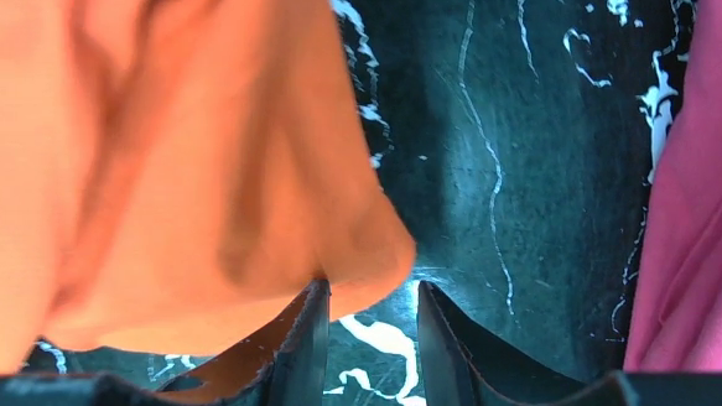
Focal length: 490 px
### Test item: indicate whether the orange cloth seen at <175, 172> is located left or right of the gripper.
left

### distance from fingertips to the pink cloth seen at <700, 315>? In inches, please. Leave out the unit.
4

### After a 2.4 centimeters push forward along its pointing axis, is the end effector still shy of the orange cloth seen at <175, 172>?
no

